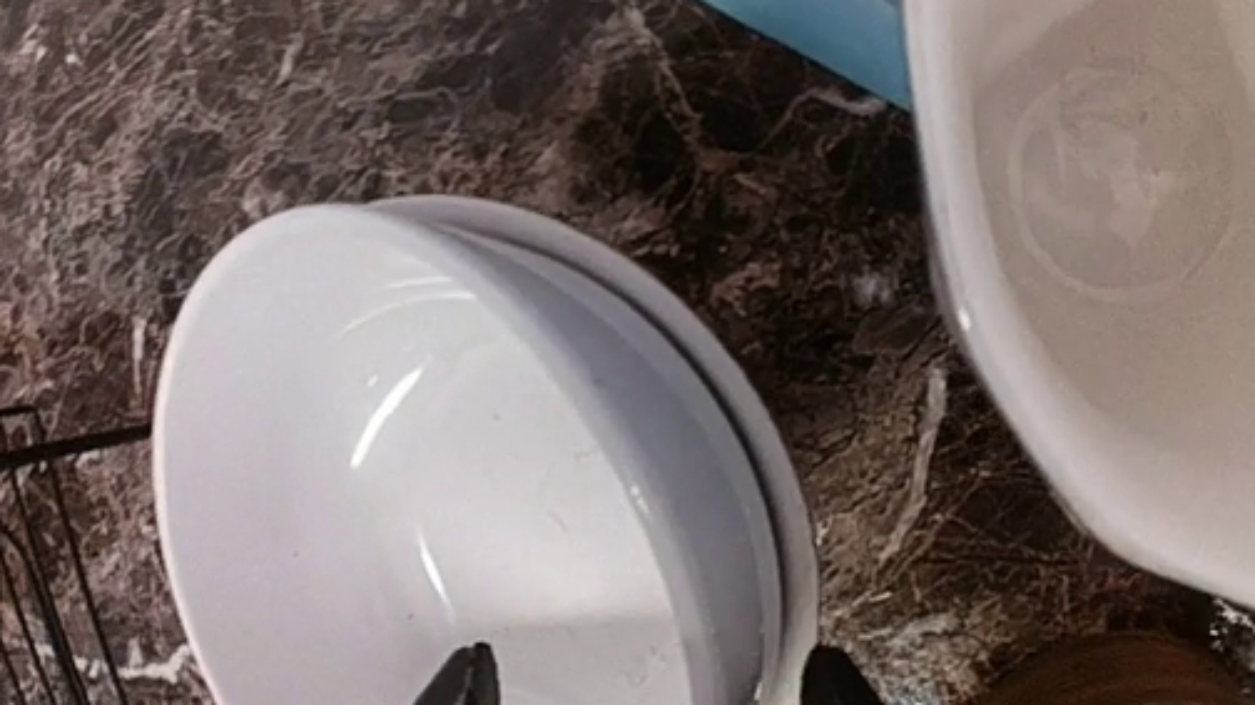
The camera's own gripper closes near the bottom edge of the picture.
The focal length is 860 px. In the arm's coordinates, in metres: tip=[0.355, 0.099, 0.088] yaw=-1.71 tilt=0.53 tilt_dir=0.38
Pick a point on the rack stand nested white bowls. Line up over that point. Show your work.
Rack stand nested white bowls: pixel (471, 504)
Where the gripper would land: (758, 511)
Gap right in the image ≈ -0.042 m
Gap up in the image ≈ 0.010 m
Image right, in the arm's axes = (cos(yaw), sin(yaw)) = (cos(-1.71), sin(-1.71)) = (-0.139, -0.990)
Image up, in the arm's axes = (-sin(yaw), cos(yaw)) = (0.990, -0.139)
Move = gap right × image right + gap up × image up = -0.042 × (-0.139, -0.990) + 0.010 × (0.990, -0.139) = (0.016, 0.040) m
Target = tip + move = (0.355, 0.099) + (0.016, 0.040) = (0.371, 0.139) m
Length of the move = √(0.016² + 0.040²) = 0.043 m
Lined up already (within 0.02 m)? 0.043 ≥ 0.02, so no
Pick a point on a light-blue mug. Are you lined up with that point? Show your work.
Light-blue mug: pixel (1169, 130)
Where the gripper would land: (758, 511)
Gap right in the image ≈ 0.079 m
Gap up in the image ≈ 0.075 m
Image right, in the arm's axes = (cos(yaw), sin(yaw)) = (cos(-1.71), sin(-1.71)) = (-0.139, -0.990)
Image up, in the arm's axes = (-sin(yaw), cos(yaw)) = (0.990, -0.139)
Move = gap right × image right + gap up × image up = 0.079 × (-0.139, -0.990) + 0.075 × (0.990, -0.139) = (0.063, -0.089) m
Target = tip + move = (0.355, 0.099) + (0.063, -0.089) = (0.418, 0.010) m
Length of the move = √(0.063² + (-0.089)²) = 0.109 m
Lined up (within 0.02 m)? 0.109 ≥ 0.02, so no
